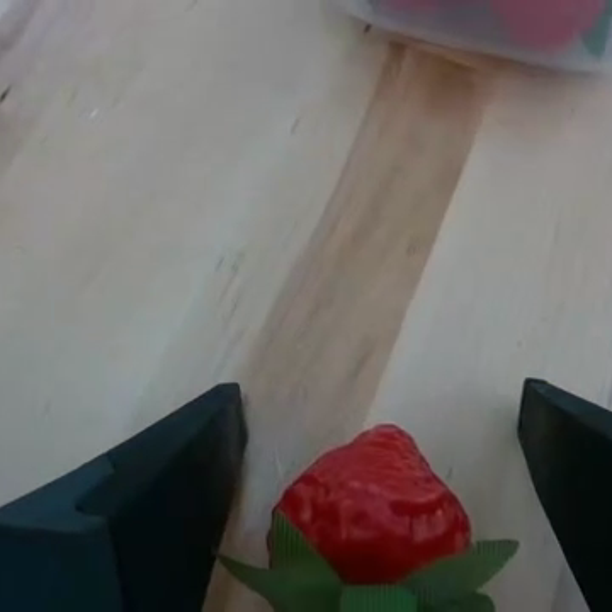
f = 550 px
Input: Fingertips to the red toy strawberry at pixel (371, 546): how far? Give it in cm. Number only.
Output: 4.0
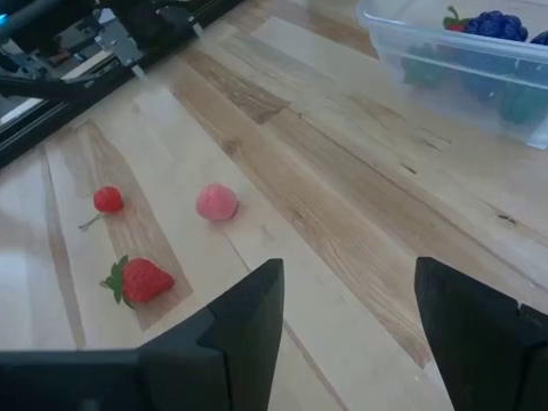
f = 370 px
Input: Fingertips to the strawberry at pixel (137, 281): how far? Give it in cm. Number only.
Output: 21.7
